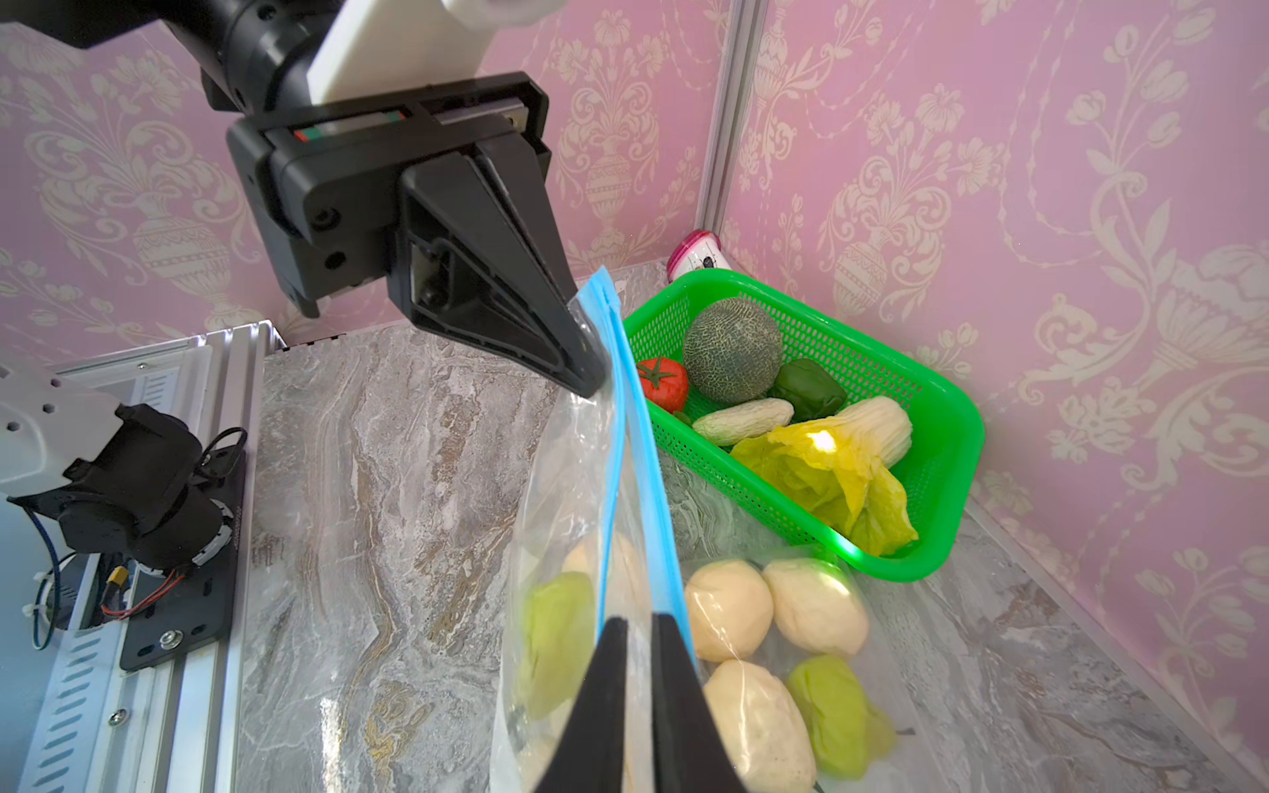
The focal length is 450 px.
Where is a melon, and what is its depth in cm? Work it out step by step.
Location: (733, 348)
Edge pixels: (715, 303), (750, 400)
Size in the image = sqrt((750 - 715)^2 + (400 - 303)^2) = 103 px
True size: about 11.2 cm
Distance = focal length * true size / size in the image = 450 * 11.2 / 103 = 48.9 cm
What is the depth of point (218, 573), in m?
0.405
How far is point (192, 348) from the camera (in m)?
0.584
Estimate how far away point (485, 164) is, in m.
0.138
